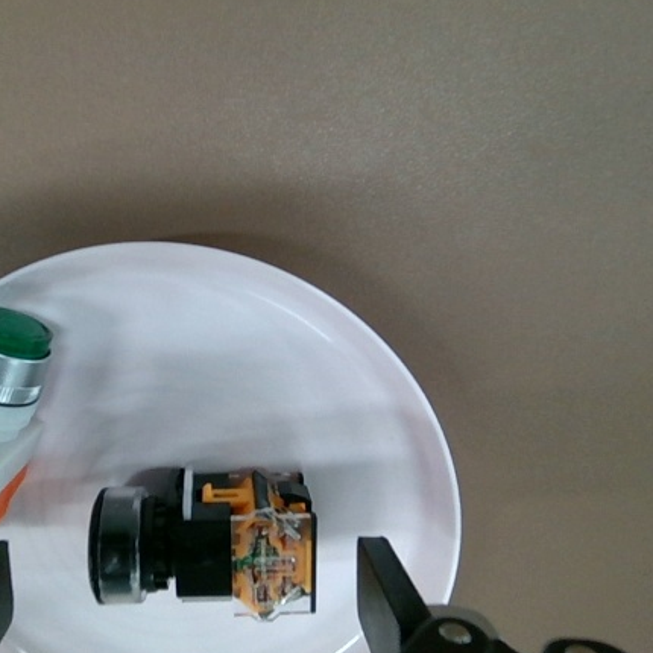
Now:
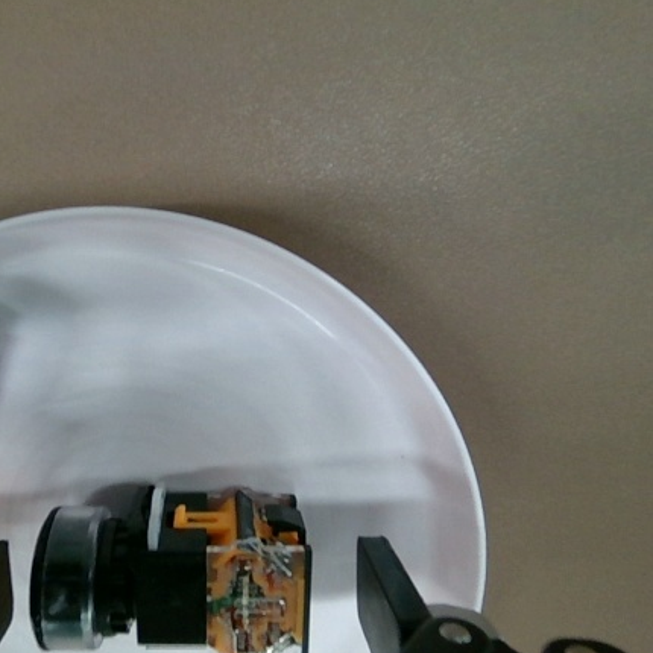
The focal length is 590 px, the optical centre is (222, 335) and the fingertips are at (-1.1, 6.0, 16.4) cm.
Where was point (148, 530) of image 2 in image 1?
[182, 504]
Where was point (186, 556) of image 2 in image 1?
[214, 524]
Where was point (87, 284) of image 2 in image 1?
[124, 303]
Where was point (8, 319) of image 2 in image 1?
[60, 333]
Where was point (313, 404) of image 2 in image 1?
[314, 394]
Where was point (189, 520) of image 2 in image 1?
[214, 495]
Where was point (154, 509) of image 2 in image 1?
[186, 487]
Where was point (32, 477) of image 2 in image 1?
[81, 463]
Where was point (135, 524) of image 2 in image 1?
[172, 499]
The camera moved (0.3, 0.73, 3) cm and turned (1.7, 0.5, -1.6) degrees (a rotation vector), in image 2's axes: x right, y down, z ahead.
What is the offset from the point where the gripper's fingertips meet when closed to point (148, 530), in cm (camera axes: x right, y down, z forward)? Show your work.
Same point in image 1: (182, 504)
Lens distortion: small
Without the rotation = (182, 504) rotated by (-1.7, -0.5, 1.6) degrees = (171, 522)
Parallax in x = 171 - 148 = 23 px
Pixels from centre = 171 - 222 = -51 px
Depth = (focal length * move right - pixels from centre * move ahead) / parallax = (590 * 0.3 - (-51) * 3) / 23 = (177 - (-153)) / 23 = 330 / 23 = 14.3 cm
Right of the camera = (x - centre x) * depth / focal length = (148 - 222) * 14.3 / 590 = -1.8 cm
Down from the camera = (y - centre y) * depth / focal length = (530 - 335) * 14.3 / 590 = 4.7 cm
From the fingertips = (right, down, depth) - fingertips = (-1.8, 4.7, 14.3) - (-1.1, 6.0, 16.4) = (-0.7, -1.3, -2.1) cm
If I closed now, would that point be between the fingertips? maybe
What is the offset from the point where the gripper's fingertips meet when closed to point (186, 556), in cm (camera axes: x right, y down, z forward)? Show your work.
Same point in image 1: (214, 524)
Lens distortion: small
Without the rotation = (214, 524) rotated by (-1.7, -0.5, 1.6) degrees = (203, 543)
Parallax in x = 203 - 186 = 17 px
Pixels from centre = 203 - 222 = -19 px
Depth = (focal length * move right - pixels from centre * move ahead) / parallax = (590 * 0.3 - (-19) * 3) / 17 = (177 - (-57)) / 17 = 234 / 17 = 13.8 cm
Right of the camera = (x - centre x) * depth / focal length = (186 - 222) * 13.8 / 590 = -0.8 cm
Down from the camera = (y - centre y) * depth / focal length = (556 - 335) * 13.8 / 590 = 5.2 cm
From the fingertips = (right, down, depth) - fingertips = (-0.8, 5.2, 13.8) - (-1.1, 6.0, 16.4) = (0.3, -0.8, -2.6) cm
If I closed now, would that point be between the fingertips? maybe
